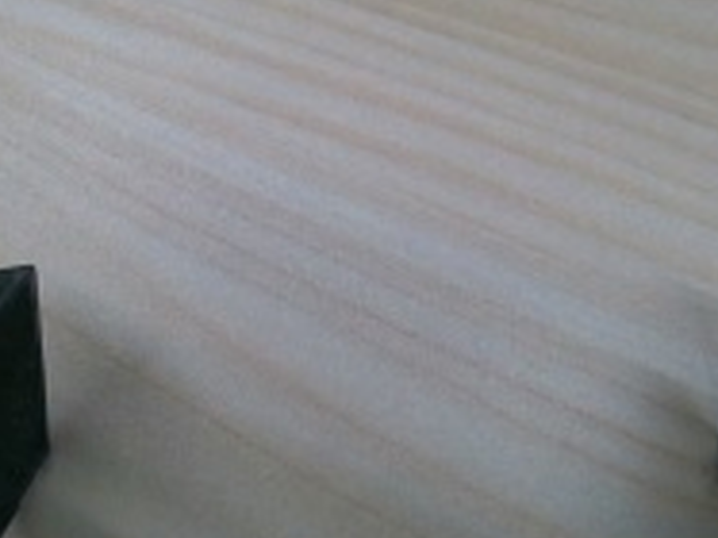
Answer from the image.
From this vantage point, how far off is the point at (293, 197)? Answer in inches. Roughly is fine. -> 5
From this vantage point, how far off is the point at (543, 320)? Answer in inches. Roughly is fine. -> 4
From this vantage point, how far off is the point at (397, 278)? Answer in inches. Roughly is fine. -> 4
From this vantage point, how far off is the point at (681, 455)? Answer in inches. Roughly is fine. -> 4
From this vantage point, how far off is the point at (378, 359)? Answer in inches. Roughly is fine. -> 4
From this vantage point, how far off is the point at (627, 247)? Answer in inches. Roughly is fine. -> 5
